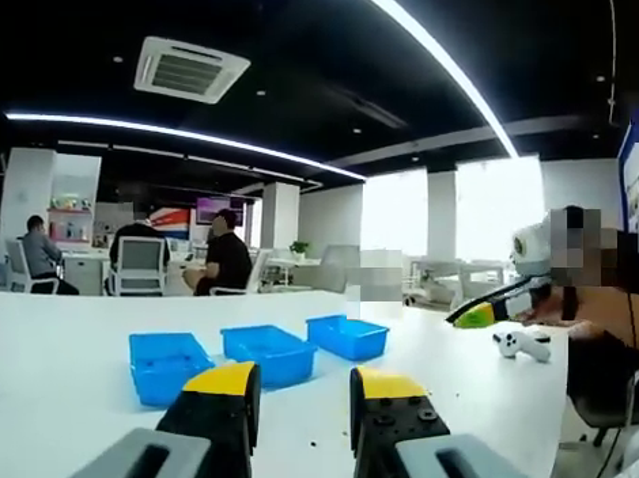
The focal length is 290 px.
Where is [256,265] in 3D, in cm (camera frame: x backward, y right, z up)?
(-234.6, -52.4, -22.2)

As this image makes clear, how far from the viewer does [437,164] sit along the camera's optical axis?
491.0 cm

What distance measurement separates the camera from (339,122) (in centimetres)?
377.2

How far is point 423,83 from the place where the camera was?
106.62 inches

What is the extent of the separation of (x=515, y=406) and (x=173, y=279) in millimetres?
2784

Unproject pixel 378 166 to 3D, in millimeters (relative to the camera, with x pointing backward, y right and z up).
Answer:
(-5255, 1133, 1370)

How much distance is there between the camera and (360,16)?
5.832 feet

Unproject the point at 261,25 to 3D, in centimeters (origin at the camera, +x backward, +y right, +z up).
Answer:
(-183.4, -43.6, 175.5)

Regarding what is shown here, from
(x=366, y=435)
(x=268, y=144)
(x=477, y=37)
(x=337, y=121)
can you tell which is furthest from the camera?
(x=268, y=144)

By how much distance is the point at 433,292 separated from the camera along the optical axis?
14.548ft

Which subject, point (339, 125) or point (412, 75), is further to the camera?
point (339, 125)

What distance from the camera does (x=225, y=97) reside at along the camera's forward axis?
9.638ft

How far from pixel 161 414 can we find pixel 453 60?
8.983ft

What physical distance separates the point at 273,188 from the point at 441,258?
345.1 centimetres

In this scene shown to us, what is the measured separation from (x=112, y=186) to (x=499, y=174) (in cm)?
692.6

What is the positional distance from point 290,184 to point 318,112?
8.172ft

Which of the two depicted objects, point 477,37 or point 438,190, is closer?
point 477,37

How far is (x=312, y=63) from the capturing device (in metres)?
2.426

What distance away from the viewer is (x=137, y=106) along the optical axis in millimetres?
2736

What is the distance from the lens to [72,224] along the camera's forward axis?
8.670 feet

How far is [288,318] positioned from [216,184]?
16.976ft

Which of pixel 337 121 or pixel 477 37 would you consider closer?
pixel 477 37

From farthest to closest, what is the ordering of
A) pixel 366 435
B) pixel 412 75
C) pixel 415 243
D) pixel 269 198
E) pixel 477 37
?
pixel 269 198 > pixel 415 243 > pixel 412 75 > pixel 477 37 > pixel 366 435
